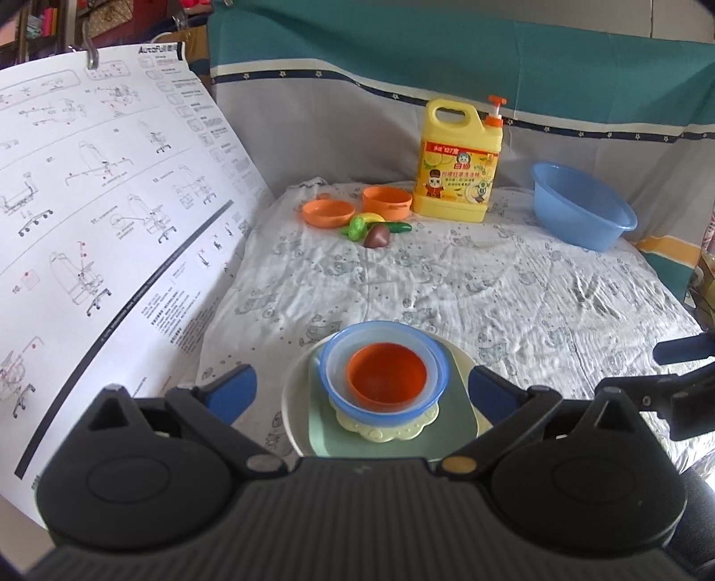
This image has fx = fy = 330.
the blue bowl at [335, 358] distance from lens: 10.7 inches
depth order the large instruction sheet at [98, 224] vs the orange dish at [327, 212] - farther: the orange dish
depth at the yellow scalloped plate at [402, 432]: 9.9 inches
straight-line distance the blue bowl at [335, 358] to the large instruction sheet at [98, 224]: 12.8 inches
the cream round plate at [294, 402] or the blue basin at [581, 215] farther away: the blue basin
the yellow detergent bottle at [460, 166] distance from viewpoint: 21.8 inches
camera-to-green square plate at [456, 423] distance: 10.2 inches
